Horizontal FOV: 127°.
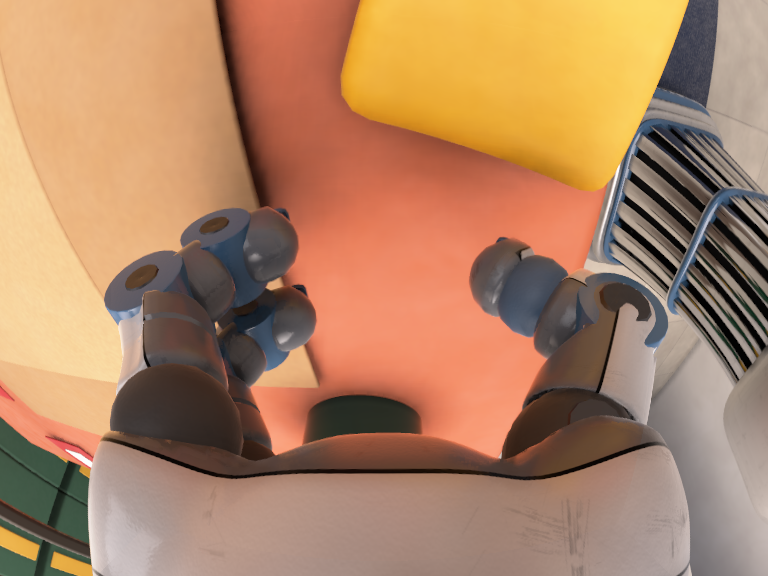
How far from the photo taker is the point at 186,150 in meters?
0.115

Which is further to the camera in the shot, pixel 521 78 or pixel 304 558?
pixel 521 78

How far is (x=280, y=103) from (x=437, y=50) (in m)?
0.067

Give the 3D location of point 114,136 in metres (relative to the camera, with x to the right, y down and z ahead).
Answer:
(-0.114, -0.064, 0.106)

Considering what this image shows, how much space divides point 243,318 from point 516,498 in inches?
3.62

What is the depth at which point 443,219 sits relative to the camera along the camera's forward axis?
0.487ft

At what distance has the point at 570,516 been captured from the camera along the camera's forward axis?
0.031 m

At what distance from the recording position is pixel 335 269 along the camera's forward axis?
16.7cm

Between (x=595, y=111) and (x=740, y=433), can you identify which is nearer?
(x=595, y=111)

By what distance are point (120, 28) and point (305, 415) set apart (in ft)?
0.905

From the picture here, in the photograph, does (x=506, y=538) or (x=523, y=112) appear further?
(x=523, y=112)

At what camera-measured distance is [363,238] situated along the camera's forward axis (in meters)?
0.155

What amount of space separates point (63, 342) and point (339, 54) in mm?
306

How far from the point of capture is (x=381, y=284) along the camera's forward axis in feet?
0.568

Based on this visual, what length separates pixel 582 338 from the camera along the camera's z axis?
0.066 m

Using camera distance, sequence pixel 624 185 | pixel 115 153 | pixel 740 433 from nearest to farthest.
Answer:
pixel 115 153 < pixel 740 433 < pixel 624 185

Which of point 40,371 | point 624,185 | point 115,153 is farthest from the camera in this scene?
point 624,185

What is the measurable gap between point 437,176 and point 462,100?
5.2 cm

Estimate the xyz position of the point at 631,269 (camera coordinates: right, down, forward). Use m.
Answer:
(0.606, -0.045, 0.700)

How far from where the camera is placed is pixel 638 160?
588 millimetres

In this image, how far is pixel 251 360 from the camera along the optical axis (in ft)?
0.321

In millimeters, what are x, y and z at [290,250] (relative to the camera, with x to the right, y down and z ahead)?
(-25, -10, 92)

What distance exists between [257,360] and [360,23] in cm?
10.2
